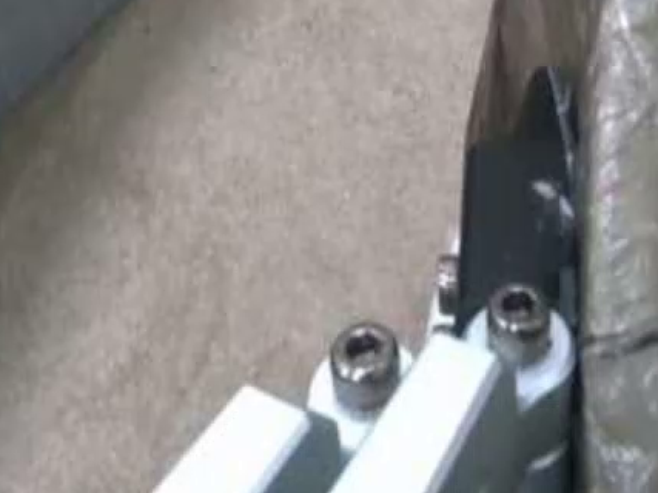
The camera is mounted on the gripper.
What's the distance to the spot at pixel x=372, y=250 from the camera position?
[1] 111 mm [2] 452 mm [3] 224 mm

2

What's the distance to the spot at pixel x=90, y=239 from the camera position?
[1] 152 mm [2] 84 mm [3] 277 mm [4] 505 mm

4

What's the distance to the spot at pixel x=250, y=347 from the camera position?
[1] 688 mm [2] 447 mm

2

